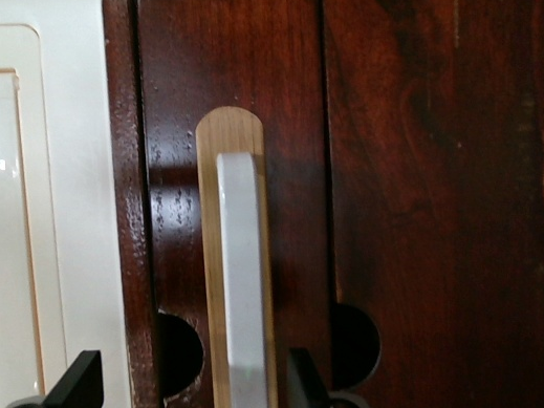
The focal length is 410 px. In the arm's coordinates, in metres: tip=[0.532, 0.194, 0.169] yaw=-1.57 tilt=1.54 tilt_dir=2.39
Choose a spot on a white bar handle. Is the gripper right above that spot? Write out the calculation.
White bar handle: pixel (244, 301)
Where the gripper would land: (272, 337)
Offset right in the picture: about -0.007 m
Offset up in the picture: about 0.024 m
Picture right, in the arm's axes = (cos(yaw), sin(yaw)) = (cos(-1.57), sin(-1.57)) = (0.001, -1.000)
Picture up, in the arm's axes = (-sin(yaw), cos(yaw)) = (1.000, 0.001)
Move = offset right * picture right + offset up * picture up = -0.007 * (0.001, -1.000) + 0.024 * (1.000, 0.001) = (0.024, 0.007) m
Goal = tip + move = (0.532, 0.194) + (0.024, 0.007) = (0.556, 0.201) m
Distance to move = sqrt(0.024^2 + 0.007^2) = 0.025 m
Lined up (within 0.02 m)? 0.025 >= 0.02, so no
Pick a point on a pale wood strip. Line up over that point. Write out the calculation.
Pale wood strip: pixel (234, 132)
Where the gripper would land: (272, 337)
Offset right in the picture: about -0.074 m
Offset up in the picture: about 0.042 m
Picture right, in the arm's axes = (cos(yaw), sin(yaw)) = (cos(-1.57), sin(-1.57)) = (0.001, -1.000)
Picture up, in the arm's axes = (-sin(yaw), cos(yaw)) = (1.000, 0.001)
Move = offset right * picture right + offset up * picture up = -0.074 * (0.001, -1.000) + 0.042 * (1.000, 0.001) = (0.042, 0.074) m
Goal = tip + move = (0.532, 0.194) + (0.042, 0.074) = (0.574, 0.268) m
Distance to move = sqrt(0.042^2 + 0.074^2) = 0.085 m
Lined up before the move (within 0.02 m)? 0.085 >= 0.02, so no
